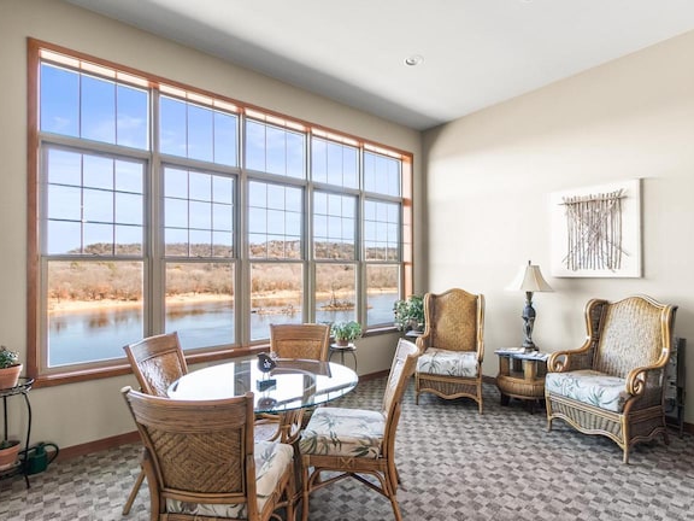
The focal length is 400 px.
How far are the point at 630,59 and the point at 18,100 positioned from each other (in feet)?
17.1

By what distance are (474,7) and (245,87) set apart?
7.36 ft

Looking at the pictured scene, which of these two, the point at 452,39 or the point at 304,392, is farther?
the point at 452,39

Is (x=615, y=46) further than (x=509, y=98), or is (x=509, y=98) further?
(x=509, y=98)

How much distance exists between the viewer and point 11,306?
281 centimetres

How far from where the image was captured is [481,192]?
505 cm

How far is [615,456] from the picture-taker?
296 cm

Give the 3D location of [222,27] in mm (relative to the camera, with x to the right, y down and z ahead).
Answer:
(-1048, -1960, 3341)

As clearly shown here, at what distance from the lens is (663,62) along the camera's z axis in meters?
3.58

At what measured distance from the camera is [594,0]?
2988mm

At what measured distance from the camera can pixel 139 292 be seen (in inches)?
135

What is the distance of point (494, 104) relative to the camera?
4.87 meters

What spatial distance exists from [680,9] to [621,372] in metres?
2.96

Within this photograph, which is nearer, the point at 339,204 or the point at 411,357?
the point at 411,357

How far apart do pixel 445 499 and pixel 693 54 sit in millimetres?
4137

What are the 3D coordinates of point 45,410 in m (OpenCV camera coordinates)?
(-2.20, 1.10, 2.91)

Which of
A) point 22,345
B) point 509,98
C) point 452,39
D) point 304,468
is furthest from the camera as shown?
point 509,98

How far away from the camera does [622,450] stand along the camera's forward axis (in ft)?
9.95

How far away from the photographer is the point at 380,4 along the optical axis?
3.05 meters

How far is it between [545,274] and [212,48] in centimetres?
410

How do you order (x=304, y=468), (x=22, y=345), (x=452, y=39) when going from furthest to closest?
(x=452, y=39) → (x=22, y=345) → (x=304, y=468)

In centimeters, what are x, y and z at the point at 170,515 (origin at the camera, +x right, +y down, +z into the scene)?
(-71, 103, 161)

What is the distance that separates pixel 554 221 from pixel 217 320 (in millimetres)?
3696
